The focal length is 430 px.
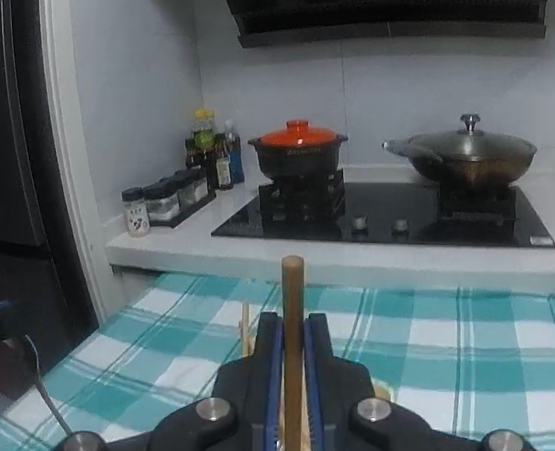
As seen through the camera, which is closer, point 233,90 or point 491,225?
point 491,225

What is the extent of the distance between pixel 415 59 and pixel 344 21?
0.238 metres

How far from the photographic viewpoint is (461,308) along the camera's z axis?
0.680 m

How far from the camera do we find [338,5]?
1.011 metres

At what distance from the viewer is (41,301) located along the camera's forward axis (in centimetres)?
106.9

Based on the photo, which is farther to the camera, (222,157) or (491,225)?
(222,157)

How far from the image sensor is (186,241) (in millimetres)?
956

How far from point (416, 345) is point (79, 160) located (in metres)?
0.776

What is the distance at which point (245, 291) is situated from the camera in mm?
827

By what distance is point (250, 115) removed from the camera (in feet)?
4.454

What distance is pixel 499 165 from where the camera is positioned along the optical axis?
797mm

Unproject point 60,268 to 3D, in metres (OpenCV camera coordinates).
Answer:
(-0.542, 0.112, 0.970)

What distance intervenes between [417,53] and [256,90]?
20.41 inches

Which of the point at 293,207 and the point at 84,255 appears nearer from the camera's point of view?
the point at 84,255

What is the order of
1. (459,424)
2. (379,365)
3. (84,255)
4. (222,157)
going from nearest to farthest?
(459,424) → (379,365) → (84,255) → (222,157)

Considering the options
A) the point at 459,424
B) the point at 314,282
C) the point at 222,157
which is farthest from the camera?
the point at 222,157

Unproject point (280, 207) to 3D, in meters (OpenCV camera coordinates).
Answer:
(0.008, -0.043, 1.043)

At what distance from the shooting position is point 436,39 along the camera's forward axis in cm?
108.0

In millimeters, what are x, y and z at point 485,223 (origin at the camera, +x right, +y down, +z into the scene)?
(458, -1, 868)

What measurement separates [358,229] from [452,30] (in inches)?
26.16

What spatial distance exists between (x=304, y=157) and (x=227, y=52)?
0.553 m

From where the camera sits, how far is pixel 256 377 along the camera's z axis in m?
0.093

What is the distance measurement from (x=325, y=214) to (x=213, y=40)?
2.371 feet
